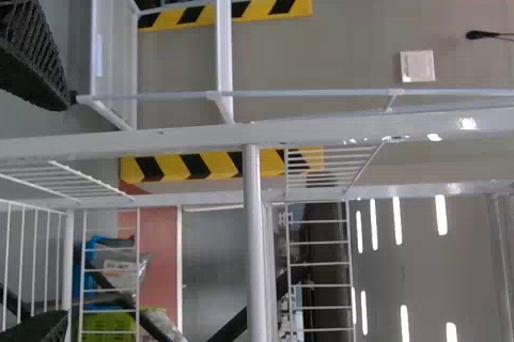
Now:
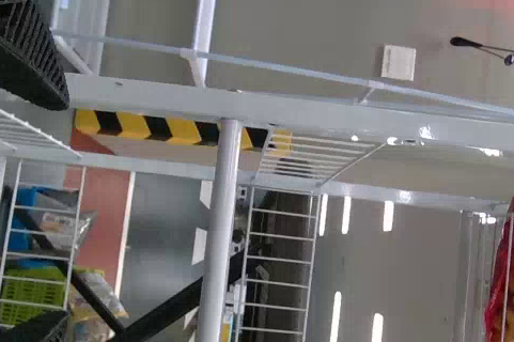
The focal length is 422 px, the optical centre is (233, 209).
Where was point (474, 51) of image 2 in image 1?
[492, 41]
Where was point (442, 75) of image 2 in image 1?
[464, 70]
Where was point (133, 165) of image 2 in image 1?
[177, 200]
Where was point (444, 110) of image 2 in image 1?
[472, 103]
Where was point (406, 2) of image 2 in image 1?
[414, 8]
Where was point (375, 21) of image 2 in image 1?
[387, 32]
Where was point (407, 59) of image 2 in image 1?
[425, 61]
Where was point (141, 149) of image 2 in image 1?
[184, 190]
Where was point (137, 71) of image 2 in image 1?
[170, 119]
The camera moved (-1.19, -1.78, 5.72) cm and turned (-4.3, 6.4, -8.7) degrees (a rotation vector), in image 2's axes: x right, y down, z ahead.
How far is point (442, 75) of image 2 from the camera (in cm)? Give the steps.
Same point in image 1: (464, 70)
Lens distortion: small
Corrected for the turn = (464, 70) rotated by (4.3, -6.4, 8.7) degrees = (431, 75)
Disparity in x = 431 − 442 = -11 px
Pixels from centre = 431 − 233 = 198 px
Depth = (focal length × move right − pixels from centre × move ahead) / disparity = (422 × (-1.19) − 198 × 5.72) / (-11) = (-502.18 − 1132.56) / (-11) = -1634.74 / (-11) = 148.6 cm
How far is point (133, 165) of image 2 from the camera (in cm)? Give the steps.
Same point in image 1: (177, 200)
Lens distortion: small
Corrected for the turn = (177, 200) rotated by (4.3, -6.4, 8.7) degrees = (132, 156)
Disparity in y = 156 − 165 = -9 px, too small to triangulate
Estimated depth ≈ 46.9 cm
